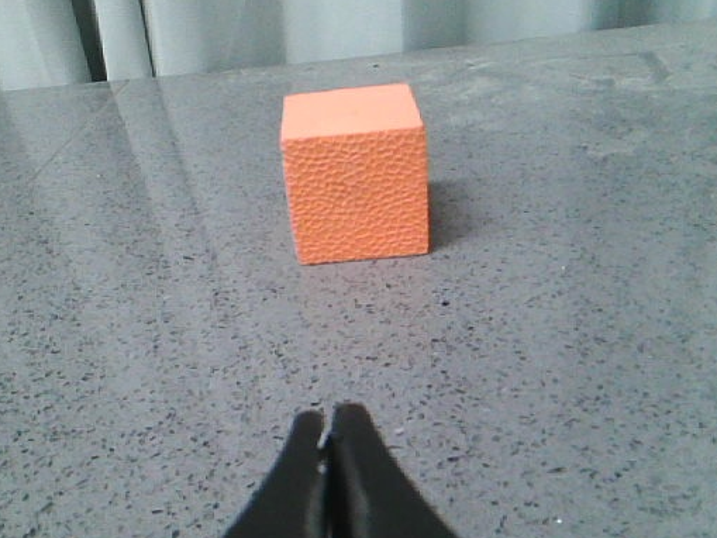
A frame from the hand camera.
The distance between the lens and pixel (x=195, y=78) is 64.4cm.
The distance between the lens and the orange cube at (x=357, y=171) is 29.3cm.
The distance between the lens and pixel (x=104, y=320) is 29.5cm.
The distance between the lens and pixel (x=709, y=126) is 41.3cm.
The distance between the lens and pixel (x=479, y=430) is 22.0cm.
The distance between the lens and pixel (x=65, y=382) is 26.0cm.
